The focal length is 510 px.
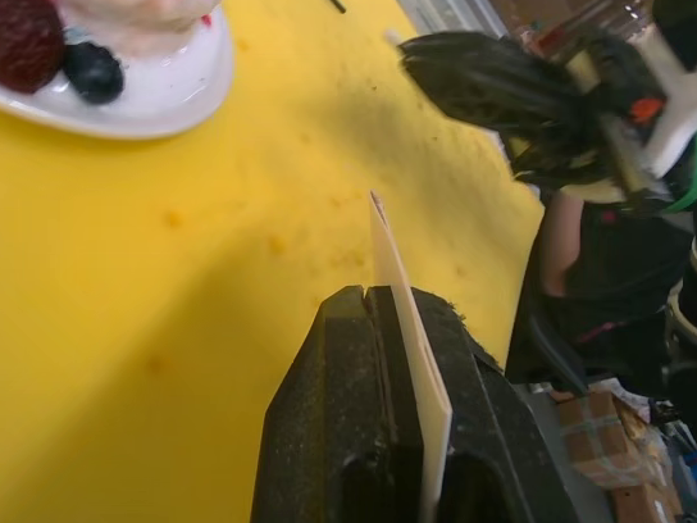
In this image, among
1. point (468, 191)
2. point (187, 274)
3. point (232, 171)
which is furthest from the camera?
point (468, 191)

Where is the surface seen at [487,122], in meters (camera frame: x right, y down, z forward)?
(0.055, -0.055, 0.198)

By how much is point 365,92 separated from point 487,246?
111 mm

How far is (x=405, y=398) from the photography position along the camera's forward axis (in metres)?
0.062

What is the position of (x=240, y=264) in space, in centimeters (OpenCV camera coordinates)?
(-2.7, 0.1, 12.7)

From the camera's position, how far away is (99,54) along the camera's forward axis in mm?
103

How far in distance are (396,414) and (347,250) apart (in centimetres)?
11.1

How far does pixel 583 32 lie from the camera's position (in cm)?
18.8

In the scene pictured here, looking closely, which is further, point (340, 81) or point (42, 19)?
point (340, 81)

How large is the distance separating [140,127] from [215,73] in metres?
0.038

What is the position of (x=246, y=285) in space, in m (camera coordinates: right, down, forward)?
(-0.025, 0.006, 0.126)

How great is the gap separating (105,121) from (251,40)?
0.095m

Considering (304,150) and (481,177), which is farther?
(481,177)

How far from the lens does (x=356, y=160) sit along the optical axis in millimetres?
192

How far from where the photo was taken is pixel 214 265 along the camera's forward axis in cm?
12.0

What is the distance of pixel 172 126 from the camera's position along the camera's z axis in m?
0.118

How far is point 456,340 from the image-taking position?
70 millimetres

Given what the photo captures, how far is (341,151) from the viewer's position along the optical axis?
7.44 inches

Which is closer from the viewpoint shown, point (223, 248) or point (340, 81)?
point (223, 248)

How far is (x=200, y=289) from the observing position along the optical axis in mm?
114

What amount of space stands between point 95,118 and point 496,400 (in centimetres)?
9.3

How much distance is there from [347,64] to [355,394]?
0.196 m

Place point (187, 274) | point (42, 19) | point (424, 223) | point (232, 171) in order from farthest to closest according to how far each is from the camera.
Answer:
point (424, 223)
point (232, 171)
point (187, 274)
point (42, 19)
